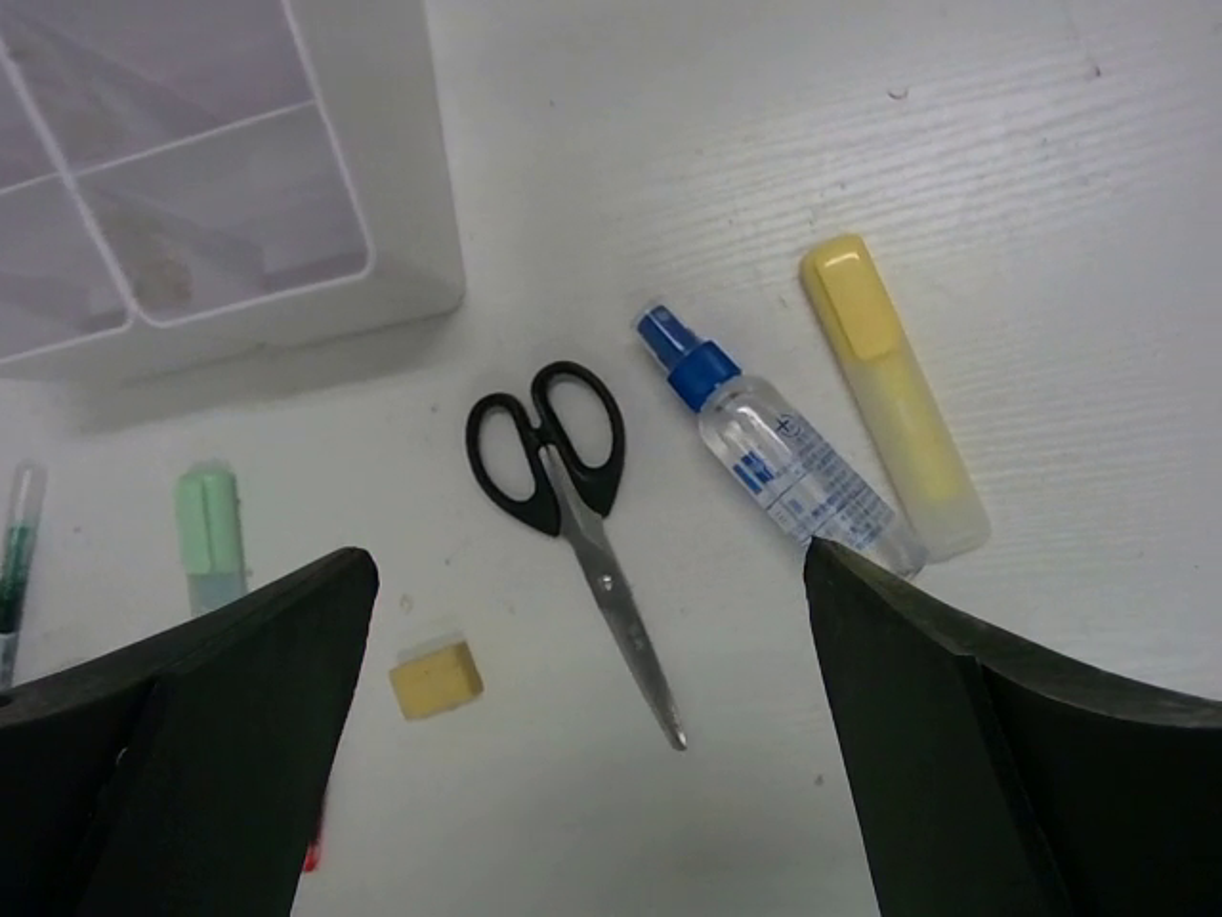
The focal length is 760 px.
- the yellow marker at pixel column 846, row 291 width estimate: 2.4cm.
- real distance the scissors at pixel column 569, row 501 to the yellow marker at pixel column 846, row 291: 12.8cm.
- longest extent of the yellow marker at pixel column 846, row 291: 11.9cm.
